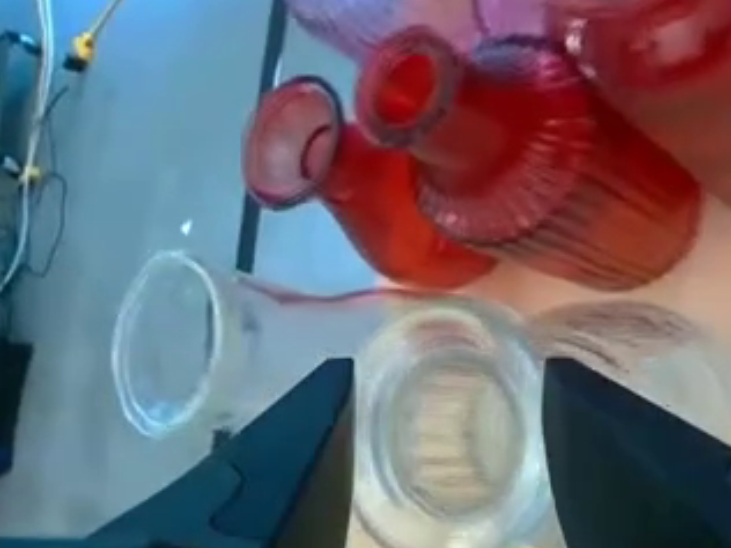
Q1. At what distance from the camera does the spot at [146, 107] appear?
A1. 238.5 centimetres

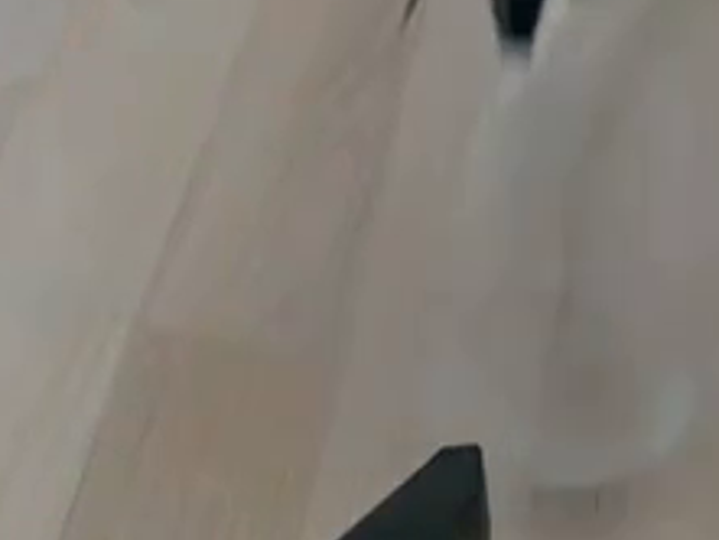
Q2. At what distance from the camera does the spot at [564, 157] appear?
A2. 27.6 centimetres

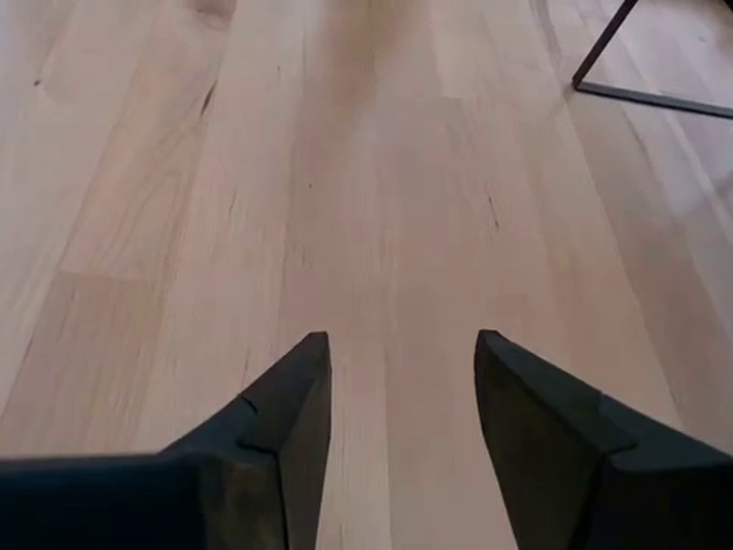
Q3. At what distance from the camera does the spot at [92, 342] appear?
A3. 19.0 centimetres

